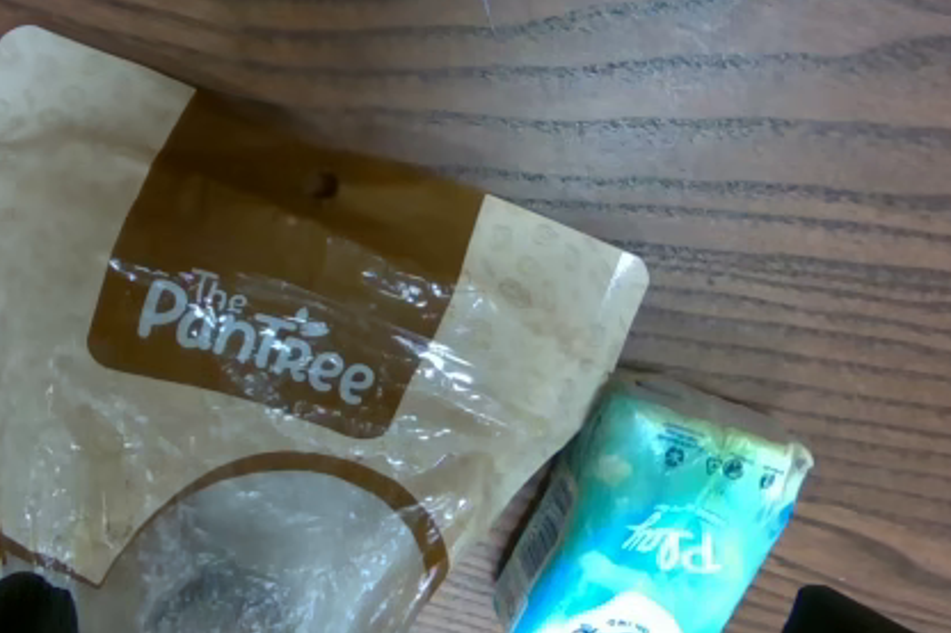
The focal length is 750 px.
Query: Would you need to subtract from the teal tissue pack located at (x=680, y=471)'s x-coordinate to reach the centre's x?
Result: yes
Query: Suppose a robot must pull the teal tissue pack, not push it, so it ends up further off-centre in the image. Which side of the teal tissue pack should the gripper hold, left or right?
Result: right
